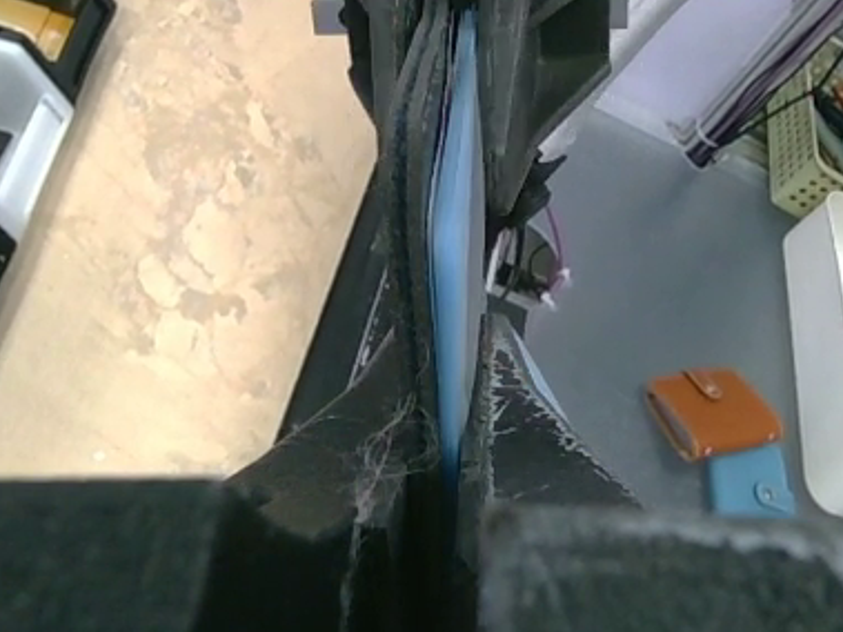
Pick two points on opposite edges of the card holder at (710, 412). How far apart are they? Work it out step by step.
True span ≈ 7.5 cm
Opposite edges: (702, 370), (725, 452)
Span in pixels = √((725 - 702)² + (452 - 370)²) = 85 px
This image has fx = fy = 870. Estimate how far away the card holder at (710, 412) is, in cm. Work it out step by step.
Distance from the camera = focal length · true span / span in pixels = 870 · 7.5 / 85 = 76.8 cm
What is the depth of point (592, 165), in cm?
89.8
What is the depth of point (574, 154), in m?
0.895
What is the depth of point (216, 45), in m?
0.769
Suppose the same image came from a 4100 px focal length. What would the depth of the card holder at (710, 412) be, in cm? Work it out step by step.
Distance from the camera = focal length · true span / span in pixels = 4100 · 7.5 / 85 = 361.8 cm
